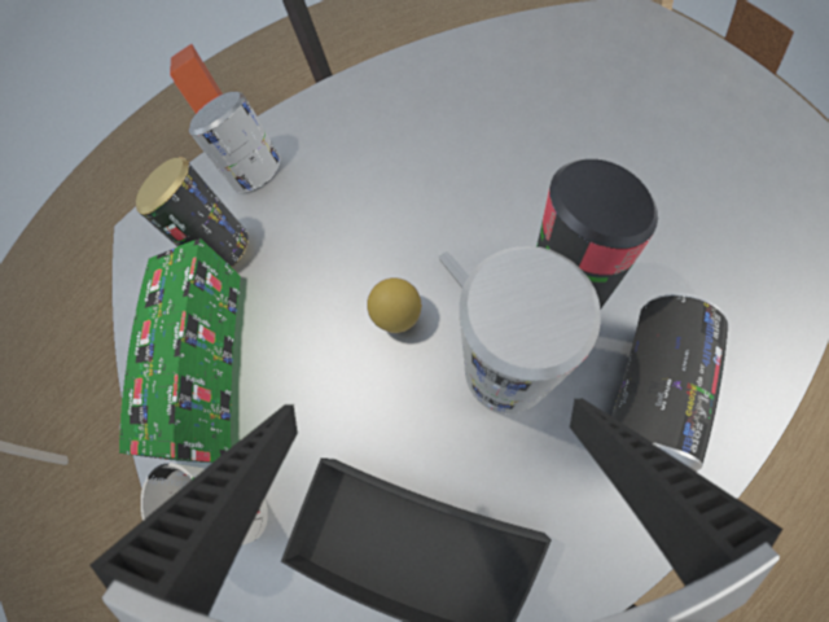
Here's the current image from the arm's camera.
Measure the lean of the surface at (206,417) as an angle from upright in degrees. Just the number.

0

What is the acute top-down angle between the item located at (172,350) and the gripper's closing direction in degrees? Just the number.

84

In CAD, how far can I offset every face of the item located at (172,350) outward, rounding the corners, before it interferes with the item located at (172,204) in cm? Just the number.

0.8

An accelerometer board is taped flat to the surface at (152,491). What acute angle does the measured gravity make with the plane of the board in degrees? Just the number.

3

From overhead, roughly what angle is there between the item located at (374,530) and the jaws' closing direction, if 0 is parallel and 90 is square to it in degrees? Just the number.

21

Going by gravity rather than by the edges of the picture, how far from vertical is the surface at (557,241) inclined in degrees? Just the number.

0

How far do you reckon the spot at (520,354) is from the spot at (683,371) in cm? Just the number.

12.2

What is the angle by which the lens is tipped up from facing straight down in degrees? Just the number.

25

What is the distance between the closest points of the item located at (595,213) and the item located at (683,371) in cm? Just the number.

2.6

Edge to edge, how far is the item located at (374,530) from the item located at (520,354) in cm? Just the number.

7.5

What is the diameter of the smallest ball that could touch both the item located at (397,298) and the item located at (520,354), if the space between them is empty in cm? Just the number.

4.4

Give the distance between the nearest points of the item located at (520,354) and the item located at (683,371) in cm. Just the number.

4.6

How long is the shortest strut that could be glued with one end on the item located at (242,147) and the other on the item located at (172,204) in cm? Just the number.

5.0

